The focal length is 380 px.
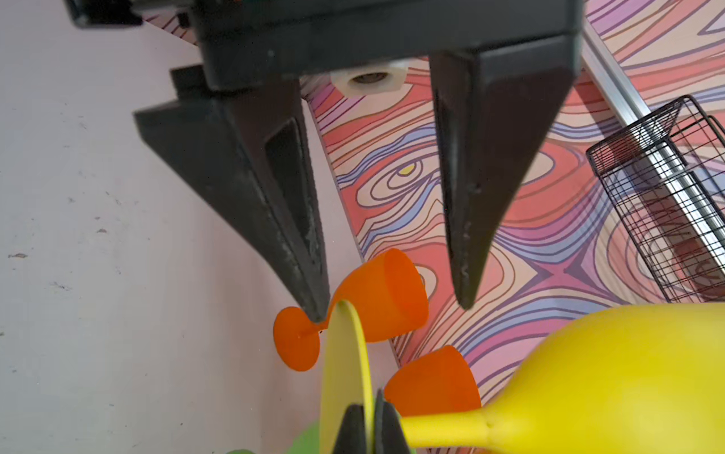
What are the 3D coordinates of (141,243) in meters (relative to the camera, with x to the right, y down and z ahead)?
(-0.217, 0.014, 0.376)

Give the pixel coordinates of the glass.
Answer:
(695, 428)

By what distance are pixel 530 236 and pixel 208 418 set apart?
479 mm

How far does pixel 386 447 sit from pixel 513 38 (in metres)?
0.076

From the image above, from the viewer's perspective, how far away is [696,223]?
440 mm

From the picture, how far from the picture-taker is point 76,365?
0.296 metres

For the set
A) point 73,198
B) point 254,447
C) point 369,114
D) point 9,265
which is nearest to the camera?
point 9,265

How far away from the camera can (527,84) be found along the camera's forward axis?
0.068 meters

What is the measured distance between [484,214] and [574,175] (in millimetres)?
542

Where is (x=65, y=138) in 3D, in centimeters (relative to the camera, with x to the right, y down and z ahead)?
(-28.3, -8.0, 36.1)

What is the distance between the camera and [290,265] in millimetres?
103

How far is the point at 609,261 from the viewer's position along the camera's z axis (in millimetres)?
525

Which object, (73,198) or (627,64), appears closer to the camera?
(73,198)

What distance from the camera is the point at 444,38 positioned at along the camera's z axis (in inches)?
2.51

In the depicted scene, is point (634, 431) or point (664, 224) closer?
point (634, 431)

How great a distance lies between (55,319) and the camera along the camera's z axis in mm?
297

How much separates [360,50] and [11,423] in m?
0.333

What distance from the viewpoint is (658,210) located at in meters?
0.493
